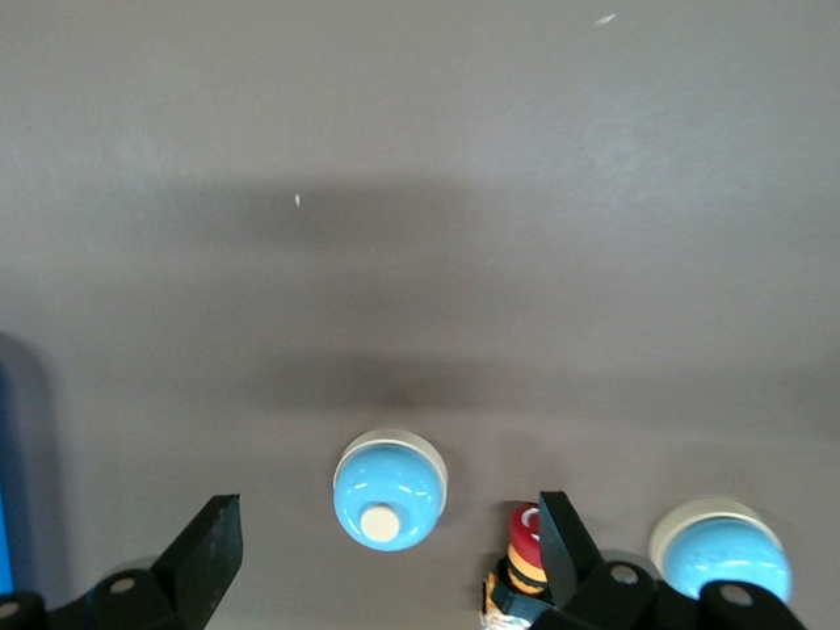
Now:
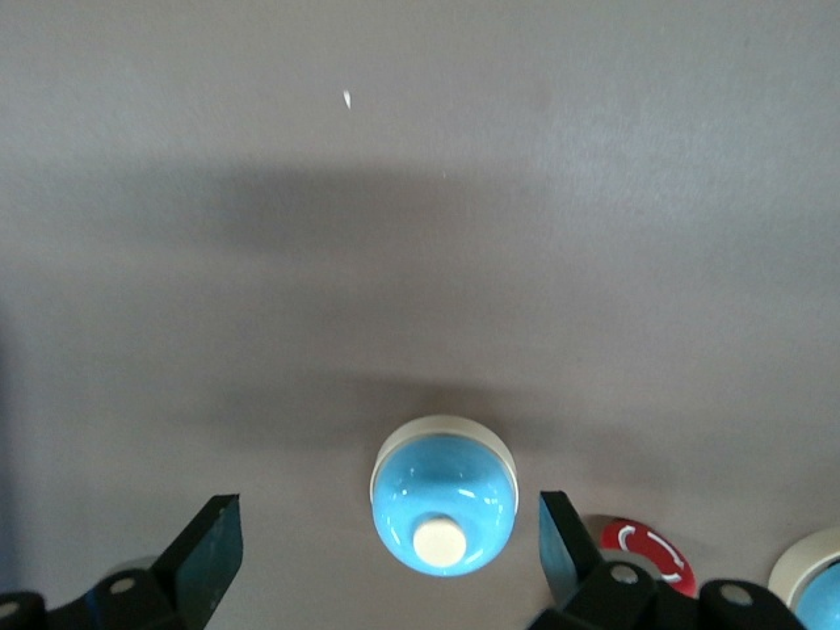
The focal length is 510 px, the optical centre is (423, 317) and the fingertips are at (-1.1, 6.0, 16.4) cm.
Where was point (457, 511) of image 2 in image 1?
[394, 501]
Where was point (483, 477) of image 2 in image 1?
[416, 476]
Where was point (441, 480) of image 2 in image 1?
[384, 478]
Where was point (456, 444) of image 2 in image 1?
[398, 452]
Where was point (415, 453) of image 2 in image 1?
[367, 458]
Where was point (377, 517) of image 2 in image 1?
[336, 501]
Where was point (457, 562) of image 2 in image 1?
[392, 539]
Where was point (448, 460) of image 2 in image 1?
[391, 463]
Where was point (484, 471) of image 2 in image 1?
[418, 472]
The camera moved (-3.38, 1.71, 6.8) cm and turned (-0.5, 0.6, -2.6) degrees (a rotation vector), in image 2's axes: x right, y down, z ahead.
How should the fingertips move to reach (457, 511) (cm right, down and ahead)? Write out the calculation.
In image 1: (394, 501)
Lens distortion: small
Corrected for the turn = (394, 501) rotated by (0.5, -0.6, 2.6) degrees = (381, 495)
Disparity in x = 381 - 457 = -76 px
Pixels from centre = 381 - 423 = -42 px
Depth = (focal length × move right - pixels from centre × move ahead) / disparity = (510 × (-3.38) - (-42) × 6.8) / (-76) = (-1723.8 - (-285.6)) / (-76) = -1438.2 / (-76) = 18.9 cm
Right of the camera = (x - centre x) × depth / focal length = (457 - 423) × 18.9 / 510 = 1.3 cm
Down from the camera = (y - centre y) × depth / focal length = (511 - 317) × 18.9 / 510 = 7.2 cm
From the fingertips = (right, down, depth) - fingertips = (1.3, 7.2, 18.9) - (-1.1, 6.0, 16.4) = (2.4, 1.2, 2.5) cm
Between the fingers? no
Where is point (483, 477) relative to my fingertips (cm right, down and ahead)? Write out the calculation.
In image 1: (416, 476)
Lens distortion: small
Corrected for the turn = (416, 476) rotated by (0.5, -0.6, 2.6) degrees = (404, 471)
Disparity in x = 404 - 483 = -79 px
Pixels from centre = 404 - 423 = -19 px
Depth = (focal length × move right - pixels from centre × move ahead) / disparity = (510 × (-3.38) - (-19) × 6.8) / (-79) = (-1723.8 - (-129.2)) / (-79) = -1594.6 / (-79) = 20.2 cm
Right of the camera = (x - centre x) × depth / focal length = (483 - 423) × 20.2 / 510 = 2.4 cm
Down from the camera = (y - centre y) × depth / focal length = (477 - 317) × 20.2 / 510 = 6.3 cm
From the fingertips = (right, down, depth) - fingertips = (2.4, 6.3, 20.2) - (-1.1, 6.0, 16.4) = (3.5, 0.3, 3.8) cm
Between the fingers? no
